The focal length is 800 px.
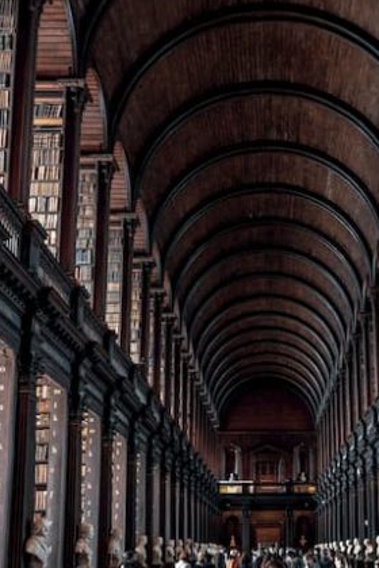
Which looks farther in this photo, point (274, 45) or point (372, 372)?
point (372, 372)

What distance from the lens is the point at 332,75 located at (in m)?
16.8

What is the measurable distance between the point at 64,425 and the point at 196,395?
21.3 m

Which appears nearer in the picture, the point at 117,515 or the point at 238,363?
the point at 117,515

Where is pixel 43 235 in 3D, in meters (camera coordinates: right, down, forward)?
(-1.55, -0.48, 8.90)

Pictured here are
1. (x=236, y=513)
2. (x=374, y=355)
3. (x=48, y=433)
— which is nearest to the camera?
(x=48, y=433)

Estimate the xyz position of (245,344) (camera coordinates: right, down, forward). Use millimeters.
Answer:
(2636, 2854, 37191)

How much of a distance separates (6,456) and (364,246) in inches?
583

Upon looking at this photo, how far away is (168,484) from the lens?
20.0 meters

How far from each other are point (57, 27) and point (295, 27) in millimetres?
6092

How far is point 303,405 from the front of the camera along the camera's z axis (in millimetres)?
41486

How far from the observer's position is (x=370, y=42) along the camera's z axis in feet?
48.1

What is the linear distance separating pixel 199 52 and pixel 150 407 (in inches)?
277

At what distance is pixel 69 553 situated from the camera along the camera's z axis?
937 centimetres

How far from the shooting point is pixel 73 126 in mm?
11177

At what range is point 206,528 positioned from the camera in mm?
32276

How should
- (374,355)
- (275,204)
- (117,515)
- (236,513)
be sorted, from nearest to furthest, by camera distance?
(117,515)
(374,355)
(275,204)
(236,513)

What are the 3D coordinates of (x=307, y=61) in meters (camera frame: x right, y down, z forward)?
(2.42, -4.42, 16.73)

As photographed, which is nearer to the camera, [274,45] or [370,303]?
[274,45]

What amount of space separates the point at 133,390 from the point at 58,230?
179 inches

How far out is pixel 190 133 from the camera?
1894cm

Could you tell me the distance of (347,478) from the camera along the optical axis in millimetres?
23260

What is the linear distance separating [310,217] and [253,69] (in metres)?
7.43
